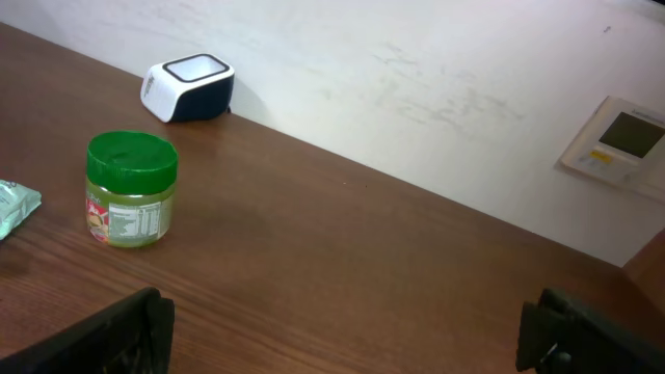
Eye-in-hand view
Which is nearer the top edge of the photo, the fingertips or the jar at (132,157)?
the jar at (132,157)
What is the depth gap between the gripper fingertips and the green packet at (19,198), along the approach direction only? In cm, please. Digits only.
16.5
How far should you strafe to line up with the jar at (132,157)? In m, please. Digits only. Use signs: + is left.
0.158
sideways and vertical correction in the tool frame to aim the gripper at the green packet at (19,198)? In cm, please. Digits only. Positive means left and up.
24.9, -4.9
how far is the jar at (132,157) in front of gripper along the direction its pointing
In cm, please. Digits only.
18.0
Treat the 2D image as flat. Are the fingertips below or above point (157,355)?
above
